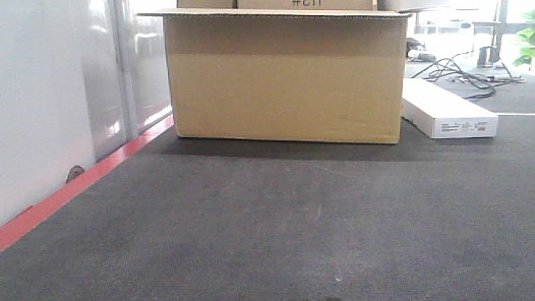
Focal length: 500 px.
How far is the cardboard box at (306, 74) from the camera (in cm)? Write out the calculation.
Real size: about 44.6 cm
Edges: (169, 72), (401, 77)
Size in pixels = sqrt((401 - 169)^2 + (77 - 72)^2) = 232 px
Distance = focal length * real size / size in pixels = 500 * 44.6 / 232 = 96.1 cm
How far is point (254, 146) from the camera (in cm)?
98.6
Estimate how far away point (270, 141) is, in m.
1.02
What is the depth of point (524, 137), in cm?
106.1
